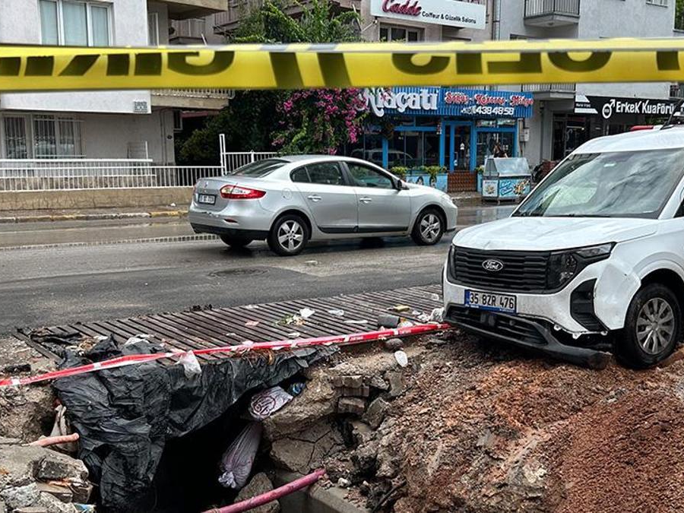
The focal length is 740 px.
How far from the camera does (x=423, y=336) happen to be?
6.63 metres

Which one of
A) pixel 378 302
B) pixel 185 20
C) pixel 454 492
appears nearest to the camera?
pixel 454 492

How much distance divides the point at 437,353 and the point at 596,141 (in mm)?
2569

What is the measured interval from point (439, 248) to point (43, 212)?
11.4m

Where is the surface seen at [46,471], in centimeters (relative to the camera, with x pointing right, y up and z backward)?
(-180, -132, -457)

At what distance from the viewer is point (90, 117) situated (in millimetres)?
23942

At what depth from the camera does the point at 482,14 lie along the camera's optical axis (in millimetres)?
29417

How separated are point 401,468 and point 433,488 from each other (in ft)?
1.24

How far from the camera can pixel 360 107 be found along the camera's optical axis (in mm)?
24476

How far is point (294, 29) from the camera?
23529 millimetres

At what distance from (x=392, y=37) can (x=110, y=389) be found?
25361 mm

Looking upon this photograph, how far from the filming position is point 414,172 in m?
26.2

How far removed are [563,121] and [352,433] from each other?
98.4ft

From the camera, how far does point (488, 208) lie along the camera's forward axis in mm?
23407

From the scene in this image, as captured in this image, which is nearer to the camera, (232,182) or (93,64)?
(93,64)

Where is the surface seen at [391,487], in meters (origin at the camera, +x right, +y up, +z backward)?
(0.36, -1.69, -5.40)

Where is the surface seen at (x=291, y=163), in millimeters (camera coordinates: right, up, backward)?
(-826, 1519, -12141)

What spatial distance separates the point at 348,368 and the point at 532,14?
28.5 metres

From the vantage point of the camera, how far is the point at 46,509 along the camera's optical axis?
4.08 m

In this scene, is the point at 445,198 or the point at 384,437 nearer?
the point at 384,437

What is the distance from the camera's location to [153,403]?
18.5ft

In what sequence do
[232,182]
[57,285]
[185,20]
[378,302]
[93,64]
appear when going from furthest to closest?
[185,20] → [232,182] → [57,285] → [378,302] → [93,64]
